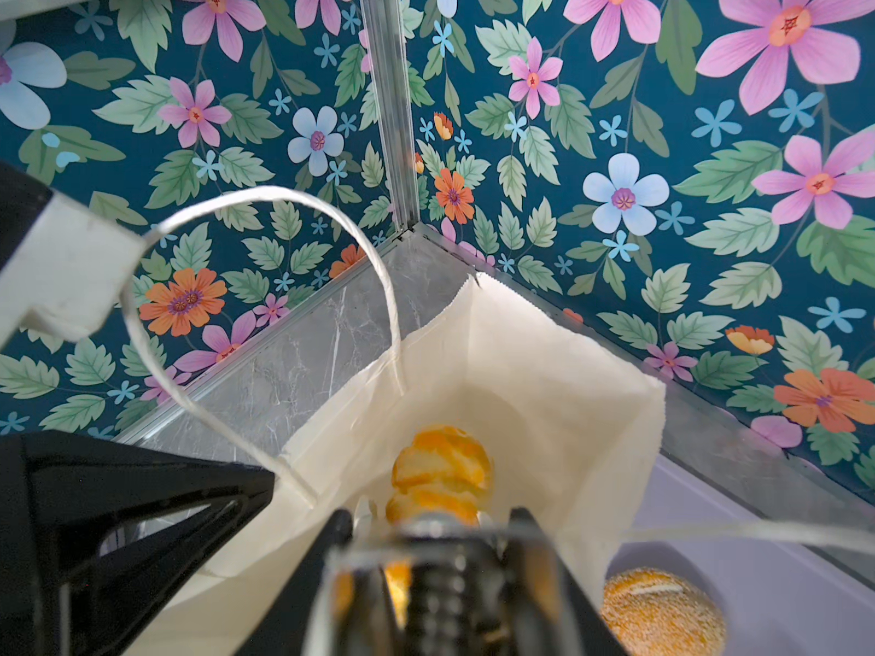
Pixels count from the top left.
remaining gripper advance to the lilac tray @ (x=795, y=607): 11.6 cm.
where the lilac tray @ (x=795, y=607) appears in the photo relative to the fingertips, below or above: Below.
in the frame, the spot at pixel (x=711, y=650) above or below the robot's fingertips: Below.
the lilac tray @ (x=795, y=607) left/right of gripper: Right.
